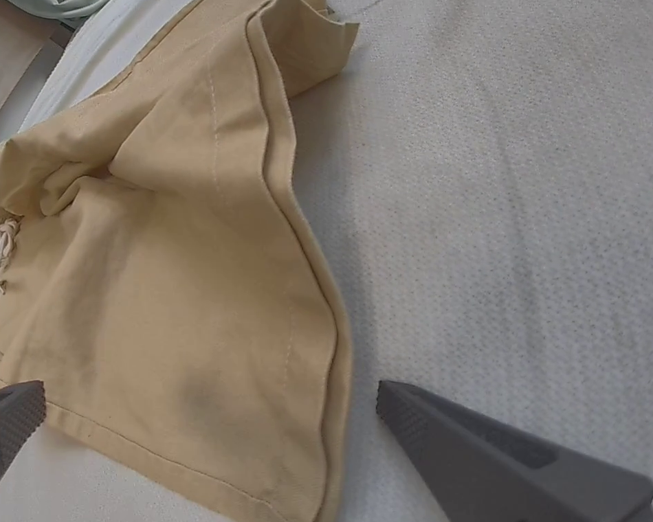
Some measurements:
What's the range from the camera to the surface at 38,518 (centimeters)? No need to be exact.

14

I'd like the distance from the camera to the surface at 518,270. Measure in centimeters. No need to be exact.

9

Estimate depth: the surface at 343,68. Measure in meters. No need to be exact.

0.15

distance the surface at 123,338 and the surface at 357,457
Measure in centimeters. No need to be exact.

12

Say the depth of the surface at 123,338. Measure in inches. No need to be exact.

6

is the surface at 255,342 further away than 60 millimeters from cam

yes

